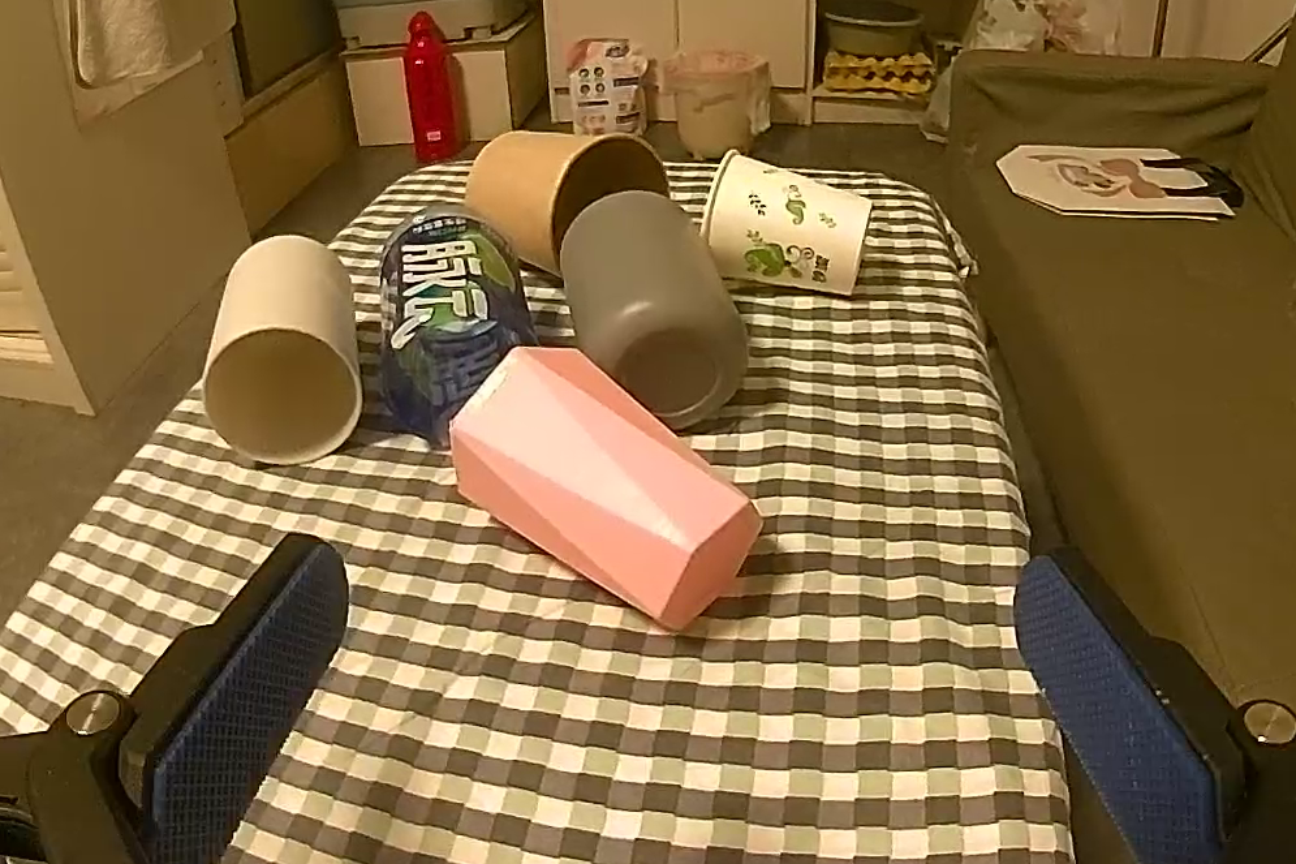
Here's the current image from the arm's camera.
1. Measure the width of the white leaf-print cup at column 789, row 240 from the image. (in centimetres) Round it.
I'd put it at 8 centimetres.
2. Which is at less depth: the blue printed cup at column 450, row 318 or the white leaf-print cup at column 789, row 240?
The closer one is the blue printed cup.
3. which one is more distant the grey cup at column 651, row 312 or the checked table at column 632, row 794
The grey cup, it's more distant.
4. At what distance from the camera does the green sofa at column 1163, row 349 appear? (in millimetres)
710 millimetres from the camera.
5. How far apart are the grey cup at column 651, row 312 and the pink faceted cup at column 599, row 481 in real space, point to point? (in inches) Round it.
Roughly 3 inches in a straight line.
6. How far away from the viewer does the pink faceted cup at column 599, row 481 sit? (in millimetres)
245 millimetres from the camera.
